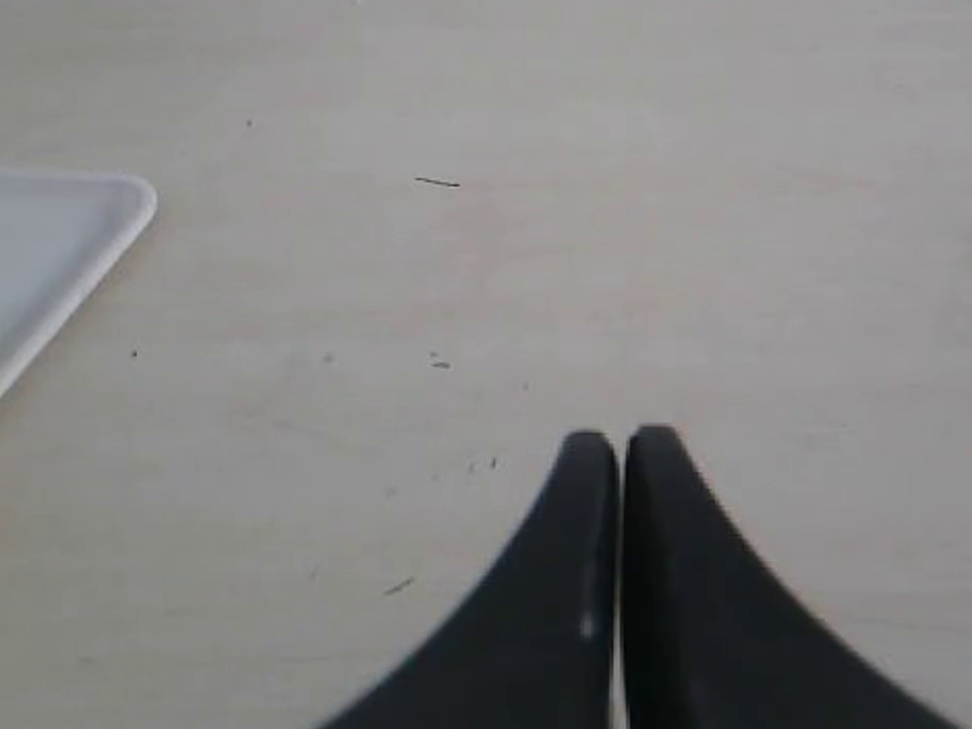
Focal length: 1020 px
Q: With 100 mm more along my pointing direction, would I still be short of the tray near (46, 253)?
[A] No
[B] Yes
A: [B] Yes
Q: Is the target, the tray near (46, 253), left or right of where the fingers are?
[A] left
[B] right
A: [A] left
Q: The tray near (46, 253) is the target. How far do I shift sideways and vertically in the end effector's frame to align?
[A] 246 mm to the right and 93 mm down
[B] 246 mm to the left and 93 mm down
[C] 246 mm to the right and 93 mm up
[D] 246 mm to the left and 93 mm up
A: [B] 246 mm to the left and 93 mm down
